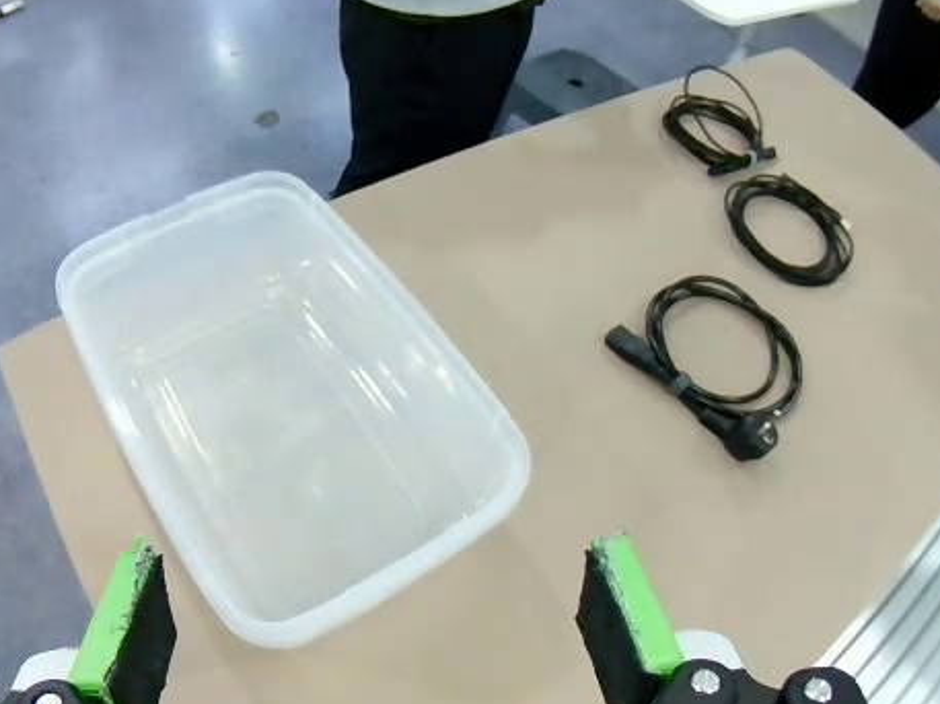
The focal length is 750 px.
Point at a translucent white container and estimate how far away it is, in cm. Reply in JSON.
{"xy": [321, 451], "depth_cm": 56.2}
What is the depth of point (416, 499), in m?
0.542
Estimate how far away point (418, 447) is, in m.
0.559
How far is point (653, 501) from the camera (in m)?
0.551
